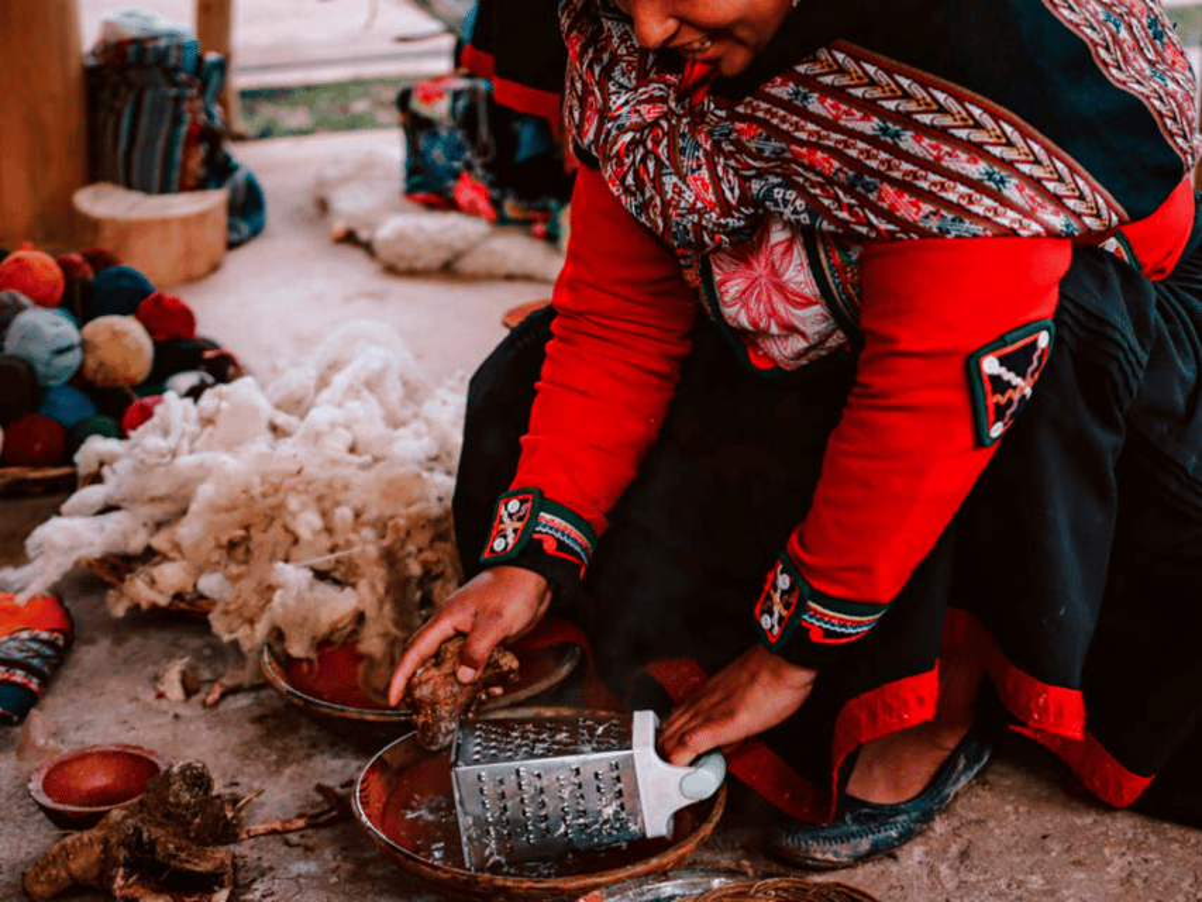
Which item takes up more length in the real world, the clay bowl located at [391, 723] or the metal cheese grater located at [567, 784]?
The clay bowl.
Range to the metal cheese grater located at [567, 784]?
1.47 meters.
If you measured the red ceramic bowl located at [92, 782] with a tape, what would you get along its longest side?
0.12 meters.
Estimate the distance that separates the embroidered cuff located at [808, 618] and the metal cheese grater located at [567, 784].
0.23 meters.
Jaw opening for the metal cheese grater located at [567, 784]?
0.11 meters.
